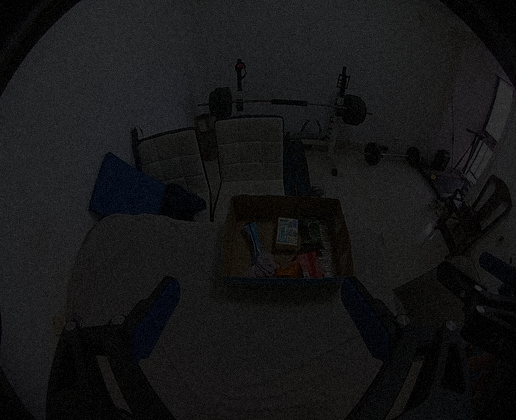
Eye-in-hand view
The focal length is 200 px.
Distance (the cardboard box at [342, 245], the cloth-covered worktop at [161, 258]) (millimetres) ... 552
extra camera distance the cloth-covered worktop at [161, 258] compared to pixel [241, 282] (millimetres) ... 99
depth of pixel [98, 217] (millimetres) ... 669
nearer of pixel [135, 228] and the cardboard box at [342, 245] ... cardboard box at [342, 245]
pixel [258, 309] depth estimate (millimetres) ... 484
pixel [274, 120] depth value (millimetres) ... 971
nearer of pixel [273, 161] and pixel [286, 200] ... pixel [286, 200]
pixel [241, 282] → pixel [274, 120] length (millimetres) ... 852
